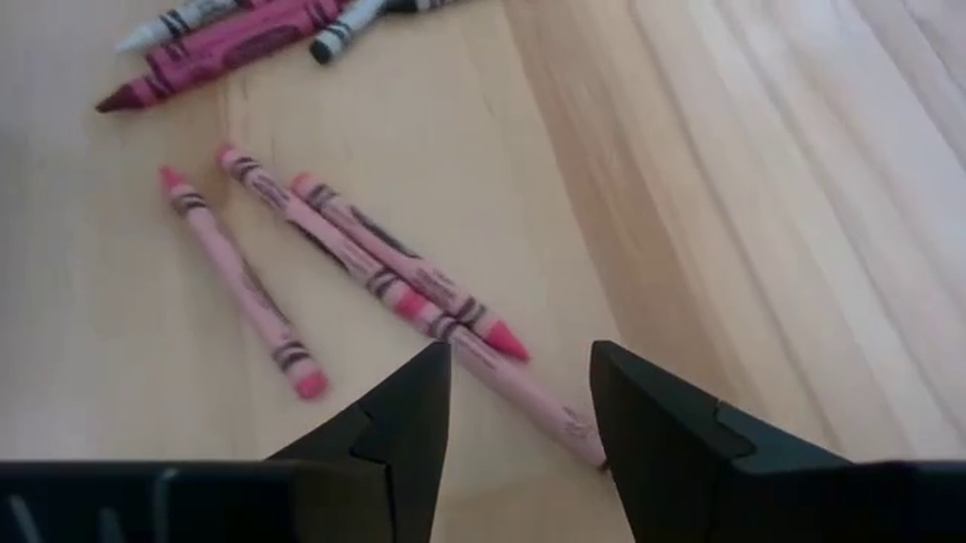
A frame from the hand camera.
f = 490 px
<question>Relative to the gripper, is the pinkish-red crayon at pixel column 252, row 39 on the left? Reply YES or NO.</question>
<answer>YES</answer>
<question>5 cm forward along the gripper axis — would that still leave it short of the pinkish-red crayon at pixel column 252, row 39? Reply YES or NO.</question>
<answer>YES</answer>
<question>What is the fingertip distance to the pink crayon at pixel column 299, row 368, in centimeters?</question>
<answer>6.9 cm</answer>
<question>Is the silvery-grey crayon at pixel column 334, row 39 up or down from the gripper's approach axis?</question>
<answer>up</answer>
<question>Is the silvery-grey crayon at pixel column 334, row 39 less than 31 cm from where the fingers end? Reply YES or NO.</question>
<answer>YES</answer>
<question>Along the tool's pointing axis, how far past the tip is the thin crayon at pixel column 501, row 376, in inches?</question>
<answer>1.0 in</answer>
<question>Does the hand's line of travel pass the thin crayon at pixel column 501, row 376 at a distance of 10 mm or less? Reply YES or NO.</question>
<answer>NO</answer>
